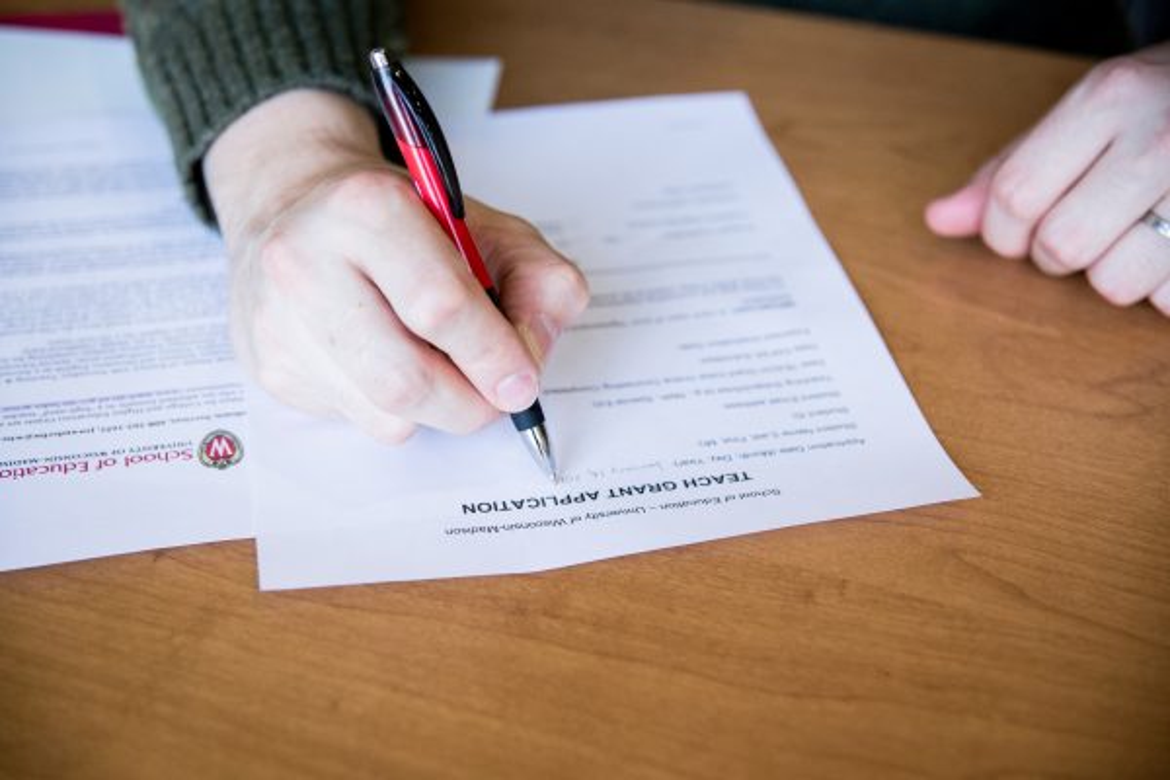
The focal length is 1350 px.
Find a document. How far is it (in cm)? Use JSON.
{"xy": [630, 381], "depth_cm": 42.8}
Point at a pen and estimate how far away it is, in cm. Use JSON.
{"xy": [445, 205], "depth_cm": 38.0}
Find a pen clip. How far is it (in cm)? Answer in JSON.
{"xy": [418, 123], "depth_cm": 37.3}
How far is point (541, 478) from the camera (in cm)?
39.7
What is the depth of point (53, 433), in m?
0.406
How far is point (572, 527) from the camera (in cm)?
38.4
